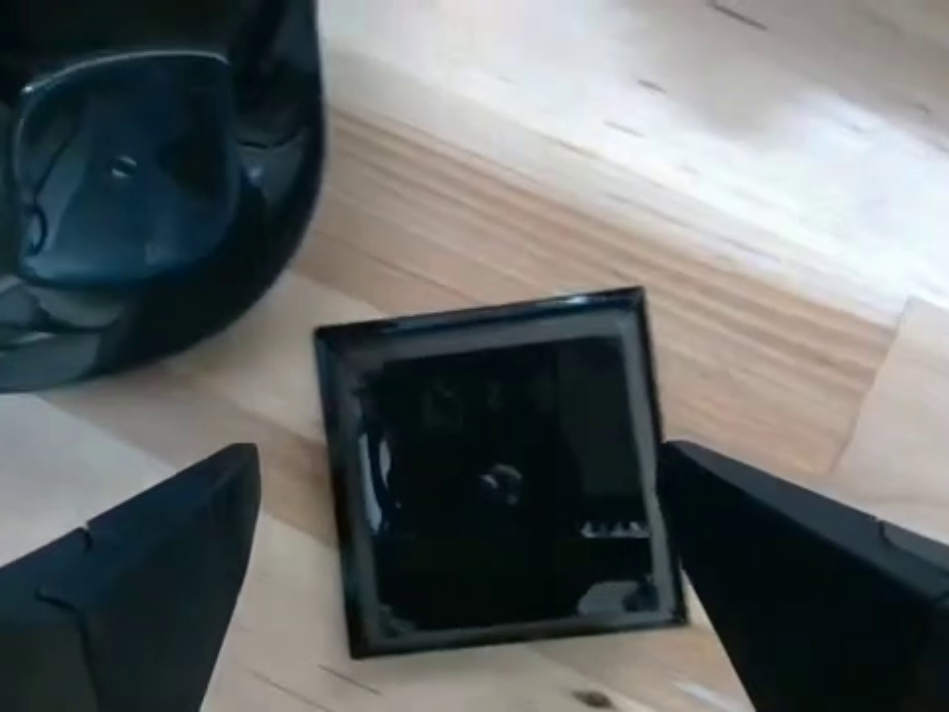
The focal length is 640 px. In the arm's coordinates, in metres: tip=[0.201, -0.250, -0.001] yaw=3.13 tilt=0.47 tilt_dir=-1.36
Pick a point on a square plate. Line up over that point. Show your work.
Square plate: pixel (497, 465)
Going straight down, the gripper lands at: (471, 462)
Gap right in the picture: about 0.004 m
Gap up in the picture: about -0.001 m
Picture right, in the arm's axes = (cos(yaw), sin(yaw)) = (cos(3.13), sin(3.13)) = (-1.000, 0.012)
Picture up, in the arm's axes = (-sin(yaw), cos(yaw)) = (-0.012, -1.000)
Move = gap right * picture right + gap up * picture up = 0.004 * (-1.000, 0.012) + (-0.001) * (-0.012, -1.000) = (-0.004, 0.001) m
New position = tip + move = (0.201, -0.250) + (-0.004, 0.001) = (0.197, -0.249) m
Distance to move = sqrt((-0.004)^2 + 0.001^2) = 0.004 m
Lined up to begin with (within 0.02 m)? 0.004 < 0.02, so yes
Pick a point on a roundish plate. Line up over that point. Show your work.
Roundish plate: pixel (64, 180)
Going straight down, the gripper lands at: (471, 462)
Gap right in the picture: about -0.060 m
Gap up in the picture: about 0.043 m
Picture right, in the arm's axes = (cos(yaw), sin(yaw)) = (cos(3.13), sin(3.13)) = (-1.000, 0.012)
Picture up, in the arm's axes = (-sin(yaw), cos(yaw)) = (-0.012, -1.000)
Move = gap right * picture right + gap up * picture up = -0.060 * (-1.000, 0.012) + 0.043 * (-0.012, -1.000) = (0.059, -0.044) m
New position = tip + move = (0.201, -0.250) + (0.059, -0.044) = (0.260, -0.294) m
Distance to move = sqrt(0.059^2 + (-0.044)^2) = 0.074 m
Lined up to begin with (within 0.02 m)? 0.074 >= 0.02, so no
